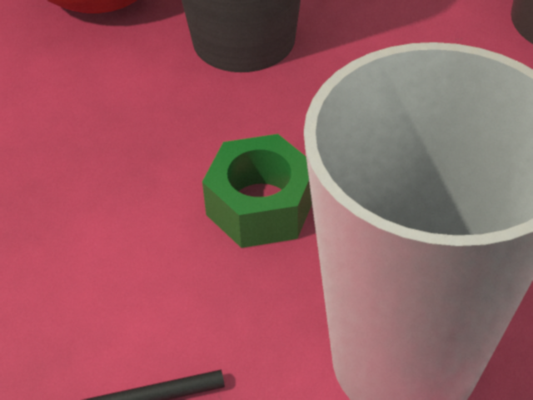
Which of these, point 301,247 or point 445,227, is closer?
point 445,227

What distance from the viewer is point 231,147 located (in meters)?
0.356

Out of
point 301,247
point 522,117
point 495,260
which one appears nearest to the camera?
point 495,260

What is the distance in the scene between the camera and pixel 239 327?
1.070 ft

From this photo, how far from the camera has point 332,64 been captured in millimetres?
417

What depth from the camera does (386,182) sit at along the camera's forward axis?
28.6cm

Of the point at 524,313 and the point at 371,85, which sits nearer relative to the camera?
the point at 371,85

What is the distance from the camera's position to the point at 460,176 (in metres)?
0.281

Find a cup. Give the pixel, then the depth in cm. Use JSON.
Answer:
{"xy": [430, 175], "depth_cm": 28.5}

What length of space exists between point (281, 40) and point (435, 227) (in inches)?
5.67

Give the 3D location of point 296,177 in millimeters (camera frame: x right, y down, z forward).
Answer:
(11, -9, 345)

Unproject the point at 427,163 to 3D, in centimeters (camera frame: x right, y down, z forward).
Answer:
(5.0, -1.1, 28.2)

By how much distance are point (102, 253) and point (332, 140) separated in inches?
5.15

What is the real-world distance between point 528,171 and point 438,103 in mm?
32

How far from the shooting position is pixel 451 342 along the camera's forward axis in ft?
0.818

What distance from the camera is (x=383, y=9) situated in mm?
443

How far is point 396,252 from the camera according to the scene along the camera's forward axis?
216 mm

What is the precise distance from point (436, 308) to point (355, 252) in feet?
0.087
